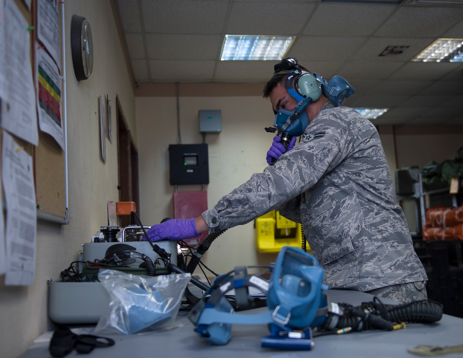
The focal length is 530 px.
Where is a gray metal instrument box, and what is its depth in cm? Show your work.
Position in the image: (93, 292)
Endpoints: (50, 317), (175, 241)
Size in the image = sqrt((175 - 50)**2 + (317 - 241)**2) = 146 px
Physical size ~ 44.2 cm
Depth = focal length * physical size / size in the image = 530 * 44.2 / 146 = 160.5 cm
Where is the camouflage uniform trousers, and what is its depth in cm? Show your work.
Position in the image: (402, 292)
Endpoints: (366, 292), (425, 291)
Size in the image = sqrt((425 - 366)**2 + (292 - 291)**2) = 59 px
Physical size ~ 22.8 cm
Depth = focal length * physical size / size in the image = 530 * 22.8 / 59 = 204.8 cm
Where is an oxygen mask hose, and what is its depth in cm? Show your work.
Position in the image: (384, 314)
Endpoints: (325, 320), (441, 310)
Size in the image = sqrt((441 - 325)**2 + (320 - 310)**2) = 116 px
Physical size ~ 32.6 cm
Depth = focal length * physical size / size in the image = 530 * 32.6 / 116 = 148.9 cm
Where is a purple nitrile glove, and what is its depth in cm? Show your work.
Position in the image: (172, 230)
Endpoints: (143, 236), (195, 227)
Size in the image = sqrt((195 - 143)**2 + (236 - 227)**2) = 53 px
Physical size ~ 20.9 cm
Depth = focal length * physical size / size in the image = 530 * 20.9 / 53 = 209.0 cm
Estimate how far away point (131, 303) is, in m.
1.487
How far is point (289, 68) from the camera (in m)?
2.643
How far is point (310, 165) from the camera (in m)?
2.008
